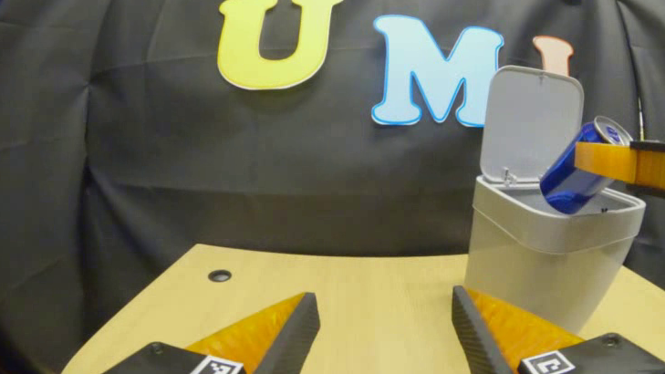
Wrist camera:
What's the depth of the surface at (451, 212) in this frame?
It's 74.2 cm away.
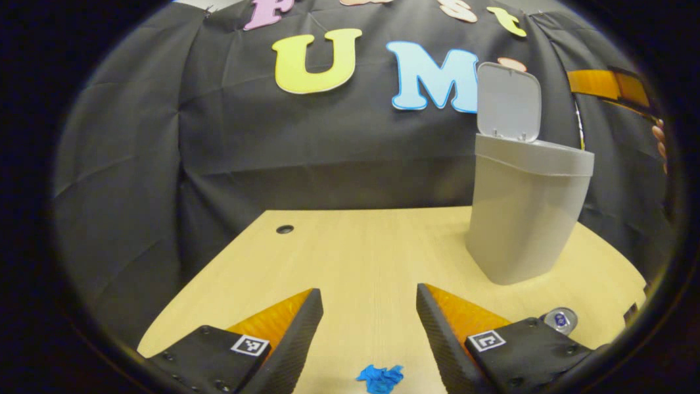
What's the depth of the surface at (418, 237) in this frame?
It's 54.4 cm away.
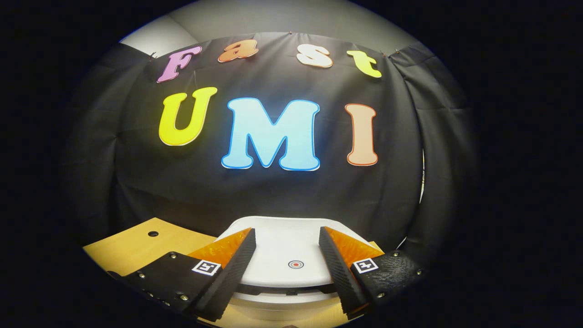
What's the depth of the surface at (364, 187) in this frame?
It's 53.9 cm away.
